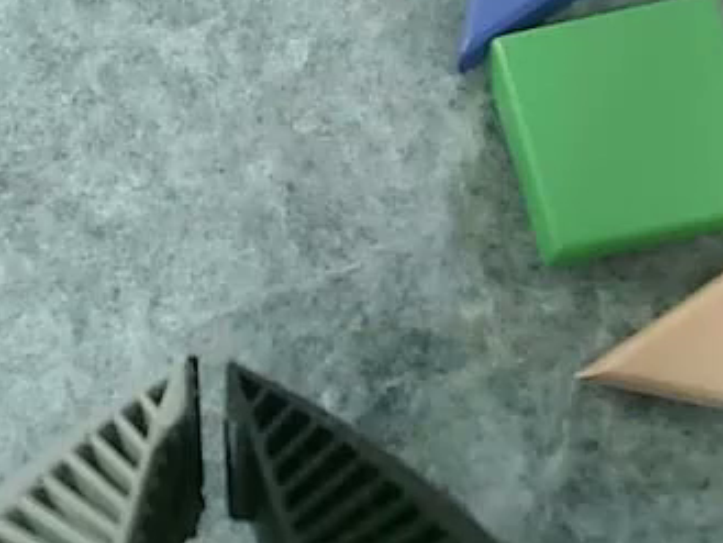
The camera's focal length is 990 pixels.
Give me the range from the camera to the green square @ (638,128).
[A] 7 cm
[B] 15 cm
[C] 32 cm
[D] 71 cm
[B] 15 cm
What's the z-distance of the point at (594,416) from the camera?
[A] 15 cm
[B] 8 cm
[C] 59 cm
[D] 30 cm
[A] 15 cm
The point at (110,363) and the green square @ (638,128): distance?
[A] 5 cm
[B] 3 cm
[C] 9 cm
[C] 9 cm
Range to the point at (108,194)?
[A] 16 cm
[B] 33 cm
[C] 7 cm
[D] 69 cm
[A] 16 cm
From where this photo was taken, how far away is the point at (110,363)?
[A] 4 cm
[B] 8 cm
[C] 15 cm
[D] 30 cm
[C] 15 cm
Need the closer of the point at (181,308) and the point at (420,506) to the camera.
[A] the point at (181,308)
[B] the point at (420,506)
[B] the point at (420,506)
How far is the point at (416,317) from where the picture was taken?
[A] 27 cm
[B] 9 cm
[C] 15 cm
[C] 15 cm
